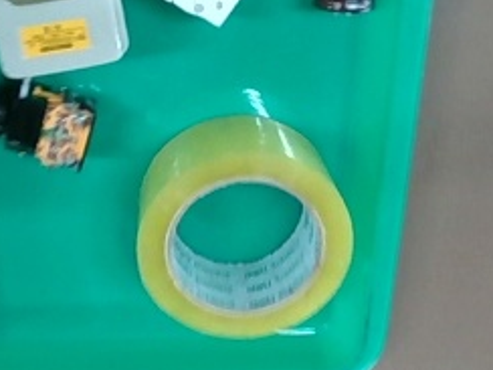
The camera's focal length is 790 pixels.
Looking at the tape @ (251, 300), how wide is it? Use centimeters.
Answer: 10.6 centimeters
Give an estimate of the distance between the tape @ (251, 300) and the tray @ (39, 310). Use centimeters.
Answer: 13.0 centimeters
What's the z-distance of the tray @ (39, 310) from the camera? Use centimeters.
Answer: 47.1 centimeters
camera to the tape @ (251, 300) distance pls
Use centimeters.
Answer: 42.7 centimeters
